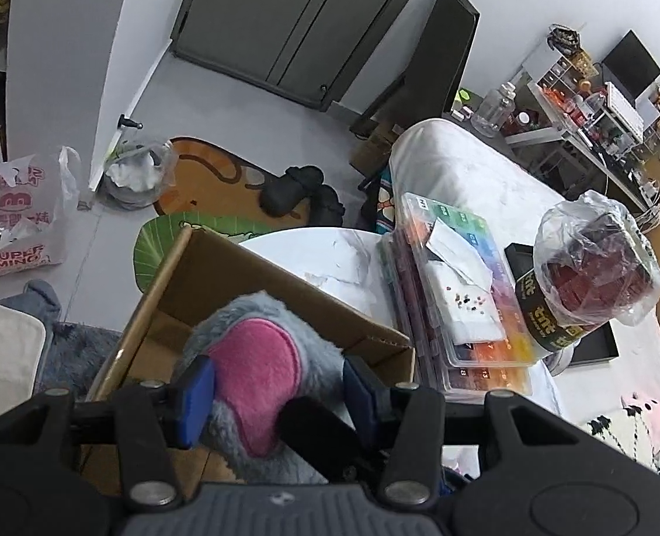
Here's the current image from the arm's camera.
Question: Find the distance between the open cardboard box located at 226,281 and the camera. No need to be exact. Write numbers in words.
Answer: Twenty-five centimetres

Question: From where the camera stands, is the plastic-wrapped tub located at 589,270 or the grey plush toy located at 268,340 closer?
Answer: The grey plush toy

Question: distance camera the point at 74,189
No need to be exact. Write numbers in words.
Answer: Seventy-nine centimetres

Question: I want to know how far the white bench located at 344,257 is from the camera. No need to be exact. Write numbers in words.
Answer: Forty-three centimetres

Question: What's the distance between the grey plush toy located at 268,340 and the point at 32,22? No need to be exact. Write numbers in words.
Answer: Eighty-eight centimetres

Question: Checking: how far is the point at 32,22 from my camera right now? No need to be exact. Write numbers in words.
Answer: Sixty centimetres

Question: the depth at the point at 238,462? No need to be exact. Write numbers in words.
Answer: Thirteen centimetres

